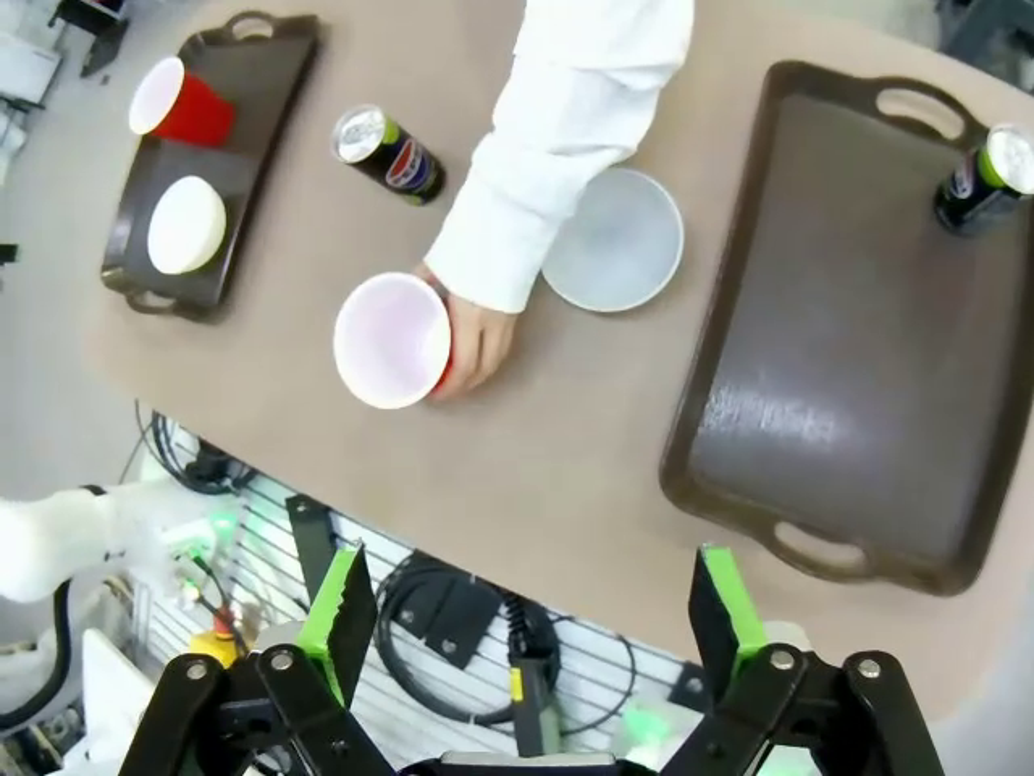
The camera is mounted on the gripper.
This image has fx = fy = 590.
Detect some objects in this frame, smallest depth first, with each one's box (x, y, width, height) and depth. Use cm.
- black soda can: [934, 124, 100, 110]; 27.2 cm
- brown serving tray: [661, 61, 373, 534]; 40.2 cm
- black soda can: [331, 105, 115, 100]; 41.9 cm
- white bowl: [543, 168, 142, 144]; 46.0 cm
- white bowl: [147, 176, 79, 99]; 56.3 cm
- brown serving tray: [100, 11, 220, 309]; 61.5 cm

